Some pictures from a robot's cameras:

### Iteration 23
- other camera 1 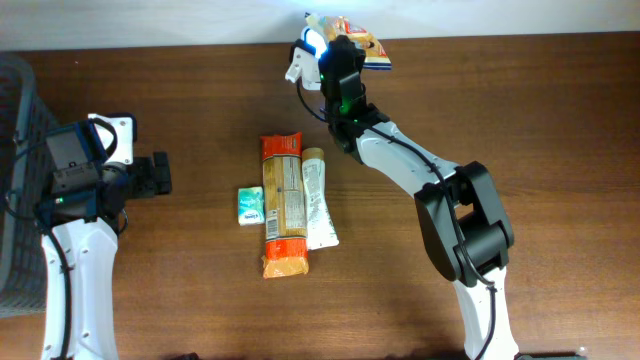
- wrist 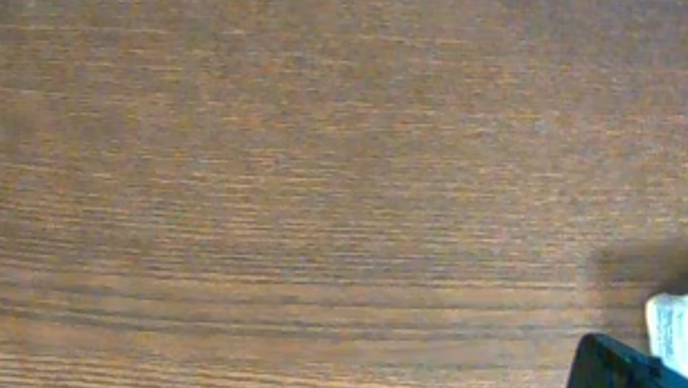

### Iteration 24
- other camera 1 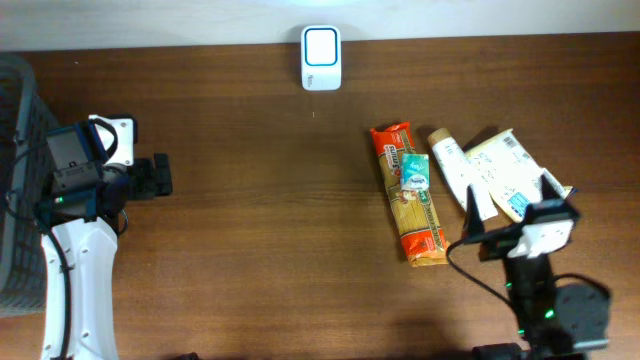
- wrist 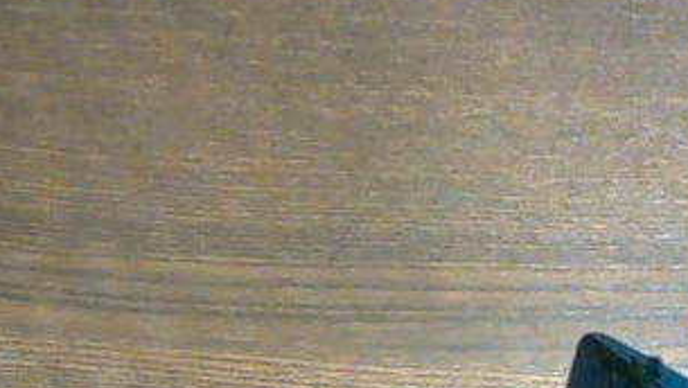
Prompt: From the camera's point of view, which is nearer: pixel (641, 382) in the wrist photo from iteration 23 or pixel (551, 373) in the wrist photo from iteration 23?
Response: pixel (641, 382) in the wrist photo from iteration 23

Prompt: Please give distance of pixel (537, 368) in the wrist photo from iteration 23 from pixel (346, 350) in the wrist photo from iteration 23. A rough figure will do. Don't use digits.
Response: seventy millimetres

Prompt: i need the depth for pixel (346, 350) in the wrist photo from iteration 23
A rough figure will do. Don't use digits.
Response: two hundred eighty-three millimetres

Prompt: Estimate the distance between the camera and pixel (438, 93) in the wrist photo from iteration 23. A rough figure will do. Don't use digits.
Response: three hundred millimetres

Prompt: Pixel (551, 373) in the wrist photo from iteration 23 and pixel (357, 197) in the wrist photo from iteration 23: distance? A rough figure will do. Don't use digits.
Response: ninety-four millimetres

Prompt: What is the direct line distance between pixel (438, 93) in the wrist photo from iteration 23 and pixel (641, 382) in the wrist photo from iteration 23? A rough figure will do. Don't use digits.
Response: two hundred twenty millimetres

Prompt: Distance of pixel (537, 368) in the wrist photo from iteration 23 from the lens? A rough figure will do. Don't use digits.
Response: two hundred ninety millimetres

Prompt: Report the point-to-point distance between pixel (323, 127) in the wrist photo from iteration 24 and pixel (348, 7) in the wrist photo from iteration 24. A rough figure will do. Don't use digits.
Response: fifty-one millimetres

